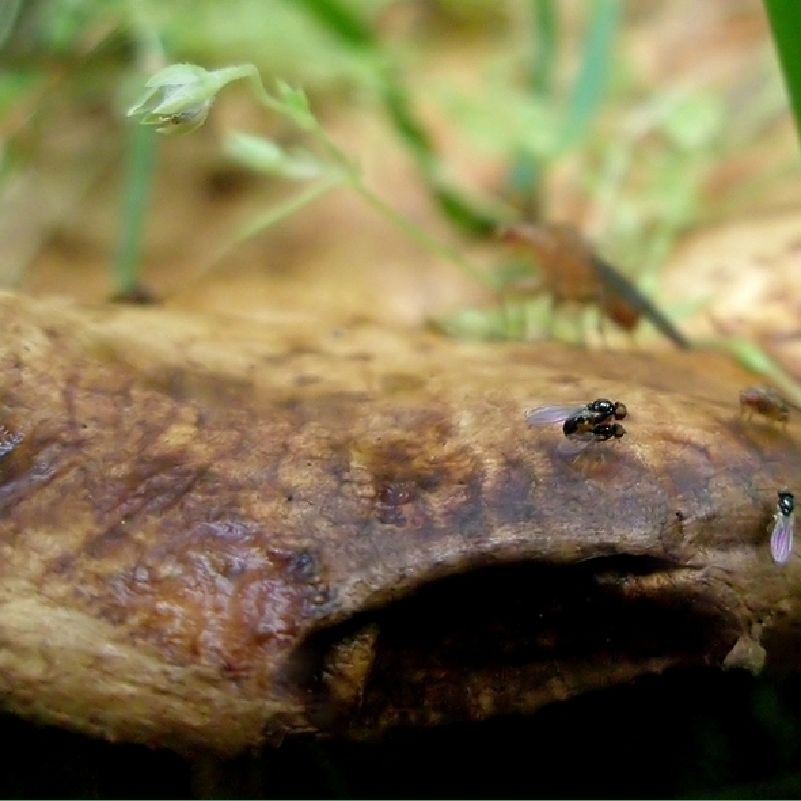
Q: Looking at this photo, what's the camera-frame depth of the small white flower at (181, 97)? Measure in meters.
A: 0.066
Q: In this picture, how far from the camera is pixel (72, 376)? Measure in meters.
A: 0.066
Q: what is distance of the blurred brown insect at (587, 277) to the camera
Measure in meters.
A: 0.084
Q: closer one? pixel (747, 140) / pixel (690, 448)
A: pixel (690, 448)
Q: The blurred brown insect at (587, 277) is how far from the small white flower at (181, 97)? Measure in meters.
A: 0.026
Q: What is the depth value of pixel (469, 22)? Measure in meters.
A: 0.125
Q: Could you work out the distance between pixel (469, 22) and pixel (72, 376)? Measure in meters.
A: 0.066
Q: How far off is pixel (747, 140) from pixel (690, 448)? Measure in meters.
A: 0.051
